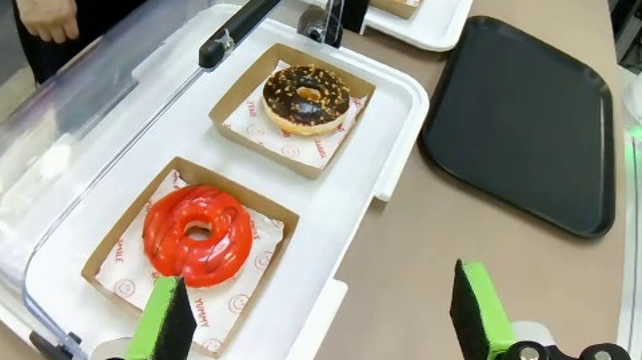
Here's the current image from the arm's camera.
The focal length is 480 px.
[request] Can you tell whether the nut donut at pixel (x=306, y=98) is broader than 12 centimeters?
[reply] nope
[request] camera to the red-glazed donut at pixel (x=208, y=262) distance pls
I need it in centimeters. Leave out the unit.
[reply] 37.2
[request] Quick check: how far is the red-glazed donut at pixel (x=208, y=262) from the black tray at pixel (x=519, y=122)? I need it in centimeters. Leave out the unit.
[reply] 42.7
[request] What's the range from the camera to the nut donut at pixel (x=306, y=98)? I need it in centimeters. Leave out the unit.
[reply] 51.6
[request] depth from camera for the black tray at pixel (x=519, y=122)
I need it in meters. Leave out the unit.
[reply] 0.568
